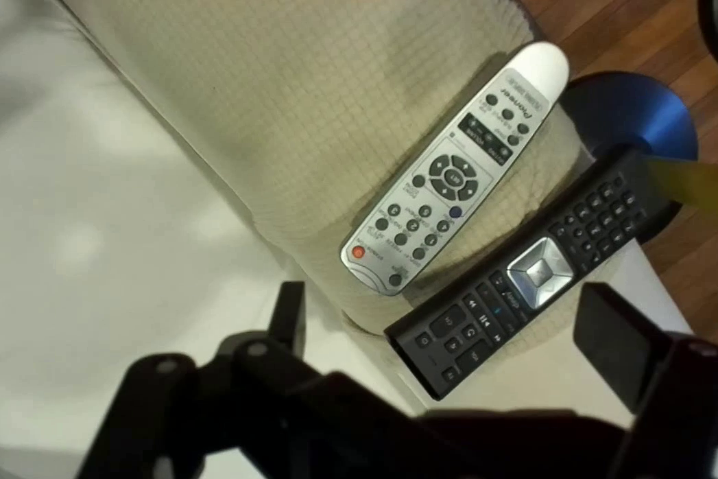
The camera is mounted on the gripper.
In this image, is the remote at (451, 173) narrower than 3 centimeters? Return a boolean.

False

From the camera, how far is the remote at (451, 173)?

About 27.5 centimeters.

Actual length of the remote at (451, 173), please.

About 16.5 centimeters.

